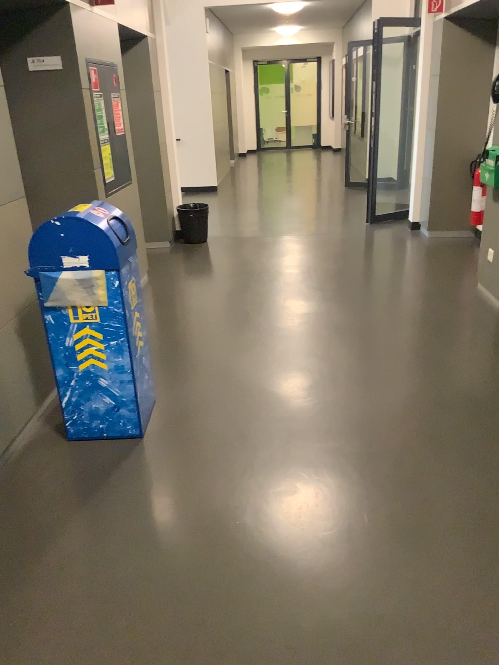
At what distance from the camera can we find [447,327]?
373 centimetres

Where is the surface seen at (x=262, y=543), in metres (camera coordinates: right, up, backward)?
(0.05, -0.79, -1.99)

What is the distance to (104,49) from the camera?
377cm

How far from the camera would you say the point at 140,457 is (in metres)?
2.53

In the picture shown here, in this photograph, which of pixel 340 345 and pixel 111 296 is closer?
pixel 111 296

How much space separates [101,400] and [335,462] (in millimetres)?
1106

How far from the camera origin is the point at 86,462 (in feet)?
8.20

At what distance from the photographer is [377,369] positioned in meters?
3.22

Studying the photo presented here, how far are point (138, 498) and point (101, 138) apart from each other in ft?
8.75

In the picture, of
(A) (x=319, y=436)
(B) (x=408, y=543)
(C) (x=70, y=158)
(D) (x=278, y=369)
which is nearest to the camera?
(B) (x=408, y=543)

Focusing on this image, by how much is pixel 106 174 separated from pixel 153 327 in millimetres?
1200

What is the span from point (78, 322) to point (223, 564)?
46.4 inches

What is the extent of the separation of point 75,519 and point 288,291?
2822 millimetres

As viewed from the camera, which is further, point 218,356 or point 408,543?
point 218,356

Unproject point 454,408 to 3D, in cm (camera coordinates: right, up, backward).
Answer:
(105, -42, -281)

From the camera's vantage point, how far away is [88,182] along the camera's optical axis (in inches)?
151

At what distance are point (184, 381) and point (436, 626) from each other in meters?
1.90

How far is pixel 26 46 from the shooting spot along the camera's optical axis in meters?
3.44

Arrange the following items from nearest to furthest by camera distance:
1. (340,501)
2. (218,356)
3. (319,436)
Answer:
(340,501), (319,436), (218,356)

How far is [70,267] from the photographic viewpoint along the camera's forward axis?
2.31 metres

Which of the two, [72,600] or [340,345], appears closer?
[72,600]

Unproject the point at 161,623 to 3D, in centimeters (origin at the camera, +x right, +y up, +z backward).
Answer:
(-27, -92, -170)

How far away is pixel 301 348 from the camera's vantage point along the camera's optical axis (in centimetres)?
353
